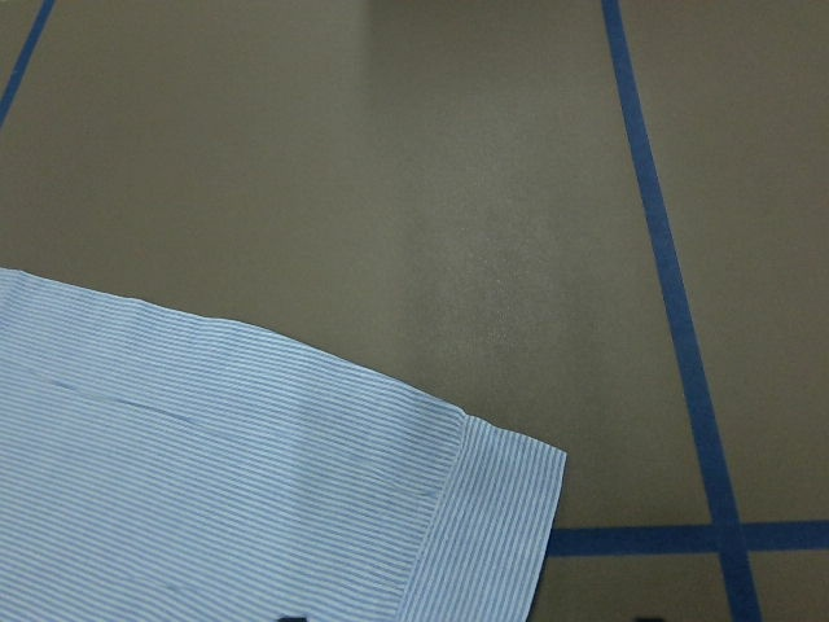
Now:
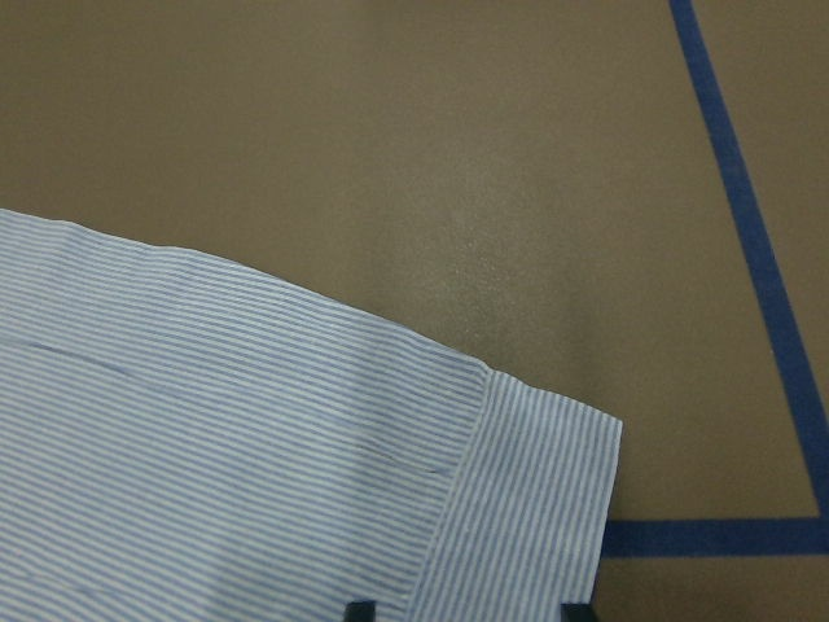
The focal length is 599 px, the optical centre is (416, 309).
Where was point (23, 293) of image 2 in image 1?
[107, 359]
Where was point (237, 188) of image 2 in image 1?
[268, 267]
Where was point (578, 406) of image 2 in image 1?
[533, 442]
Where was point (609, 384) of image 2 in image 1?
[557, 423]
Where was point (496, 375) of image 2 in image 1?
[471, 419]
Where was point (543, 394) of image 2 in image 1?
[506, 433]
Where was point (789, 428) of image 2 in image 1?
[693, 456]
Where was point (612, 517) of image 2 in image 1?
[556, 526]
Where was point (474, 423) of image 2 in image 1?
[454, 456]
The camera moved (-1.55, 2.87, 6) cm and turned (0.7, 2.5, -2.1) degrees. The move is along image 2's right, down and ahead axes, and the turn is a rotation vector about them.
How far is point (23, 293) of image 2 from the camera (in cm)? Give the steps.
In image 1: (107, 359)
Lens distortion: small
With the camera's turn undone = (107, 359) rotated by (-0.7, -2.5, 2.1) degrees = (71, 356)
Shift in y = 356 − 293 = 63 px
Pixels from centre = 356 − 309 = 47 px
Depth = (focal length × move down − pixels from centre × move ahead) / shift = (599 × 2.87 − 47 × 6) / 63 = (1719.13 − 282) / 63 = 1437.13 / 63 = 22.8 cm
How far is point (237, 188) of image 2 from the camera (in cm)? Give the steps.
In image 1: (268, 267)
Lens distortion: small
With the camera's turn undone = (268, 267) rotated by (-0.7, -2.5, 2.1) degrees = (242, 268)
Shift in y = 268 − 188 = 80 px
Pixels from centre = 268 − 309 = -41 px
Depth = (focal length × move down − pixels from centre × move ahead) / shift = (599 × 2.87 − (-41) × 6) / 80 = (1719.13 − (-246)) / 80 = 1965.13 / 80 = 24.6 cm
